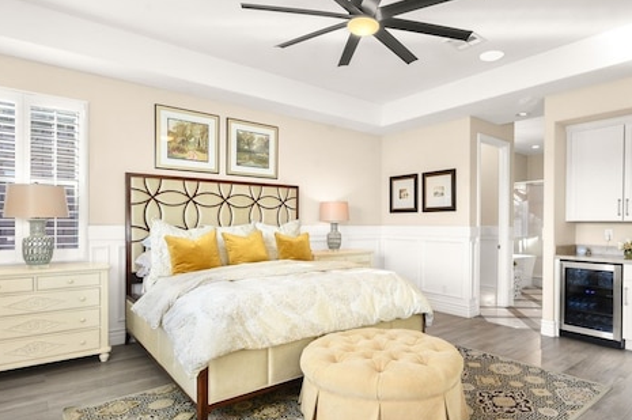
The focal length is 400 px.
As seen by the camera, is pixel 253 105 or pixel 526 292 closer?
pixel 253 105

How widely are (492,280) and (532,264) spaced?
5.80 feet

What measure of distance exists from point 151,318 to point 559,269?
3940 millimetres

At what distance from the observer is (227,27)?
3753 mm

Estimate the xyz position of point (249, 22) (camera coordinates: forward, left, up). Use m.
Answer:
(3.62, 0.55, 1.61)

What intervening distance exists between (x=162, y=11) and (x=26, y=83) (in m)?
1.43

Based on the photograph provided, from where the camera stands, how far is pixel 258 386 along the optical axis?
8.40ft

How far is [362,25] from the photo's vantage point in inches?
104

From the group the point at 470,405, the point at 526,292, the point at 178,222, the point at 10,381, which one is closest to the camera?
the point at 470,405

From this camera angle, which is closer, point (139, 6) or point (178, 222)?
point (139, 6)

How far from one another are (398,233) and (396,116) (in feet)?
5.66

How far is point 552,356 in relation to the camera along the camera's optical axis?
3414mm

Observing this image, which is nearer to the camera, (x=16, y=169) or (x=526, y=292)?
(x=16, y=169)

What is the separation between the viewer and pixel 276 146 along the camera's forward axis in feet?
17.5

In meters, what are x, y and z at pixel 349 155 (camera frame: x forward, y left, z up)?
(6.03, -0.54, 0.80)

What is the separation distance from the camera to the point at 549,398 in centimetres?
258

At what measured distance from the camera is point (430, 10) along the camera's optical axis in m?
3.26

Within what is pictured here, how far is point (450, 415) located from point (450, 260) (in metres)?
3.47

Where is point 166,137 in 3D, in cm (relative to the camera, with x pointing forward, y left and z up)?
(457, 157, 76)

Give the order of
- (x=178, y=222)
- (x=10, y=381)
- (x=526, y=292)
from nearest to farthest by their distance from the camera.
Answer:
1. (x=10, y=381)
2. (x=178, y=222)
3. (x=526, y=292)

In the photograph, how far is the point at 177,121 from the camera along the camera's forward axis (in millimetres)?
4633

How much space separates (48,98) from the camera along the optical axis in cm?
399

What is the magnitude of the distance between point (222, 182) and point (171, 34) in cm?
159
